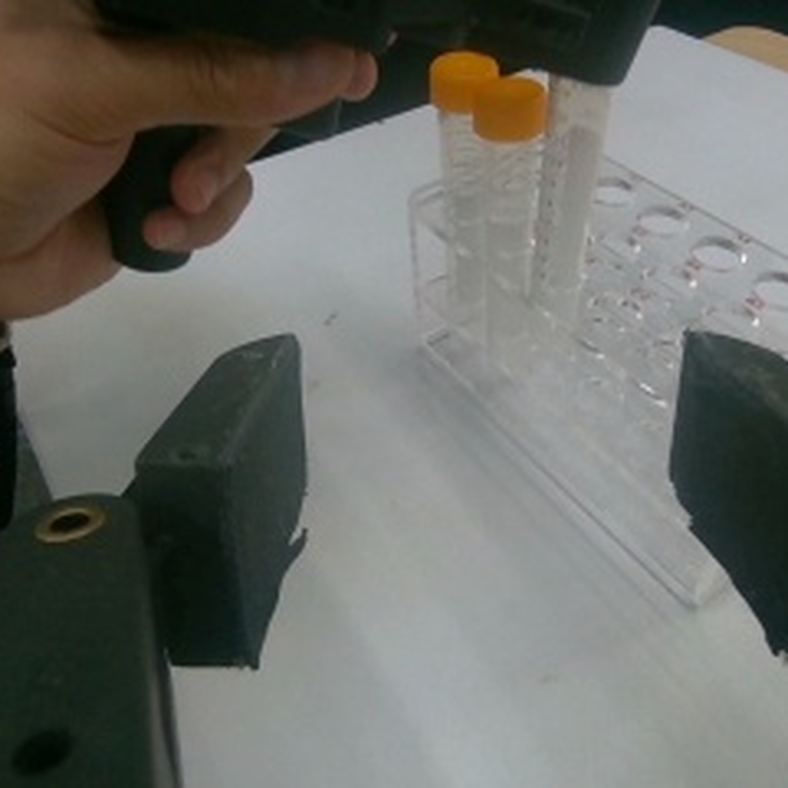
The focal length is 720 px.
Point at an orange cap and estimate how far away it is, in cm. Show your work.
Position in the image: (510, 100)
Opposite edges: (508, 80), (508, 139)
Apparent size = 139 - 80 = 59 px
Actual size: about 1.6 cm
Distance = focal length * actual size / apparent size = 720 * 1.6 / 59 = 19.5 cm
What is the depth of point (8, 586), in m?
0.06
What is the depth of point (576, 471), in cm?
25.0
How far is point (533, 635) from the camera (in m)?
0.22
